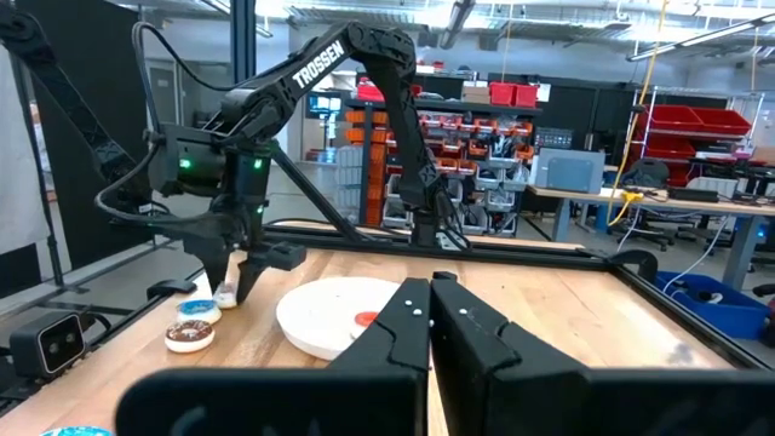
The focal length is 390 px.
Left or right of the claw is the donut at <189, 334>?
left
How much higher or lower than the tool line is the donut at <189, 334>, as seen by the wrist camera in centimetres? No need to be exact. Use signs: + is down.
21
how much further does the gripper need to advance to be level with the donut at <189, 334>
In centimetres, please. No need to be exact.
26
